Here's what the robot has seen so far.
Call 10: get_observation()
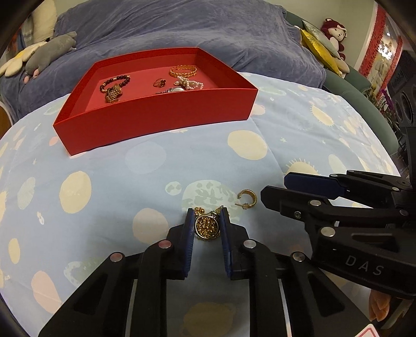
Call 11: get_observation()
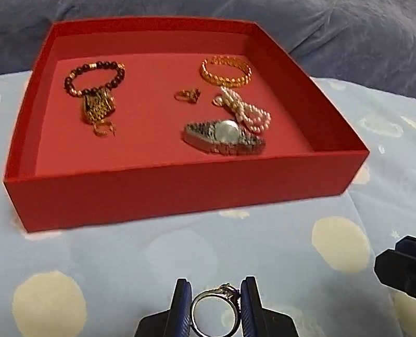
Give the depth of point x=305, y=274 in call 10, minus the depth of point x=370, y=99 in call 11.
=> -32.7 centimeters
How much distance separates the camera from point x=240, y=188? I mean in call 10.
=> 14.9 centimeters
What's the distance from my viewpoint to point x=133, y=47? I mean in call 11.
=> 35.2 centimeters
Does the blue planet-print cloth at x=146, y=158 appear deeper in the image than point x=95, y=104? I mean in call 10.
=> No
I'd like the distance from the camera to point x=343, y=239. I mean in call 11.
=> 21.8 centimeters
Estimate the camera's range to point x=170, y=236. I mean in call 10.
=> 8.9 centimeters
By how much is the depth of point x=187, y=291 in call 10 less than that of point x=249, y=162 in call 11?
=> 9.5 centimeters
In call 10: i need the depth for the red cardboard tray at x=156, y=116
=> 15.5 centimeters
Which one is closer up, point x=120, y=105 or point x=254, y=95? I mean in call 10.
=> Point x=120, y=105
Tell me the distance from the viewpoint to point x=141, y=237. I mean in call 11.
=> 19.4 centimeters
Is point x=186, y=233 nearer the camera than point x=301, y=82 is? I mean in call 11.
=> Yes
